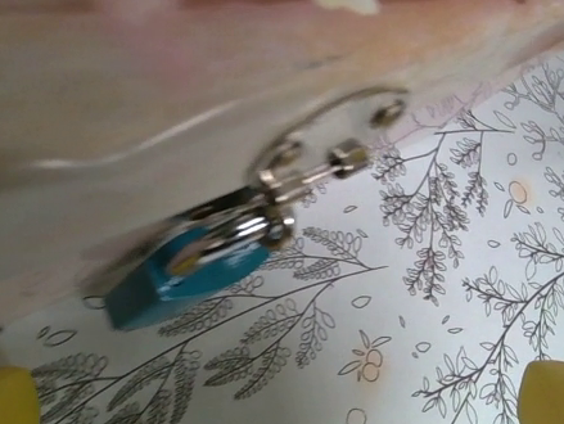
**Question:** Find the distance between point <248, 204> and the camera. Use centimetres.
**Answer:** 6.9cm

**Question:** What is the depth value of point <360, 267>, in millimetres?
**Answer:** 144mm

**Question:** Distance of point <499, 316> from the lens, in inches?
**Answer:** 6.4in

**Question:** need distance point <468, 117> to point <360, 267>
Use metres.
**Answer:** 0.083m

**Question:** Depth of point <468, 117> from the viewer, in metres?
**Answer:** 0.188m

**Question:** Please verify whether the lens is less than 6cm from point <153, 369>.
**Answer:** No

